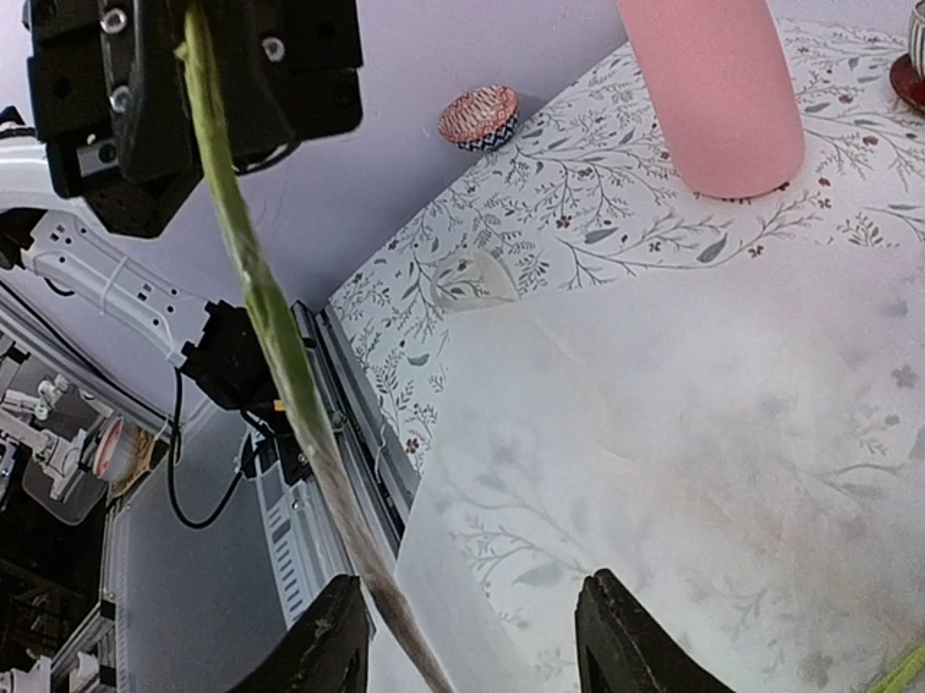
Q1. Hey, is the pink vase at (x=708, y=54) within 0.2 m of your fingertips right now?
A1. no

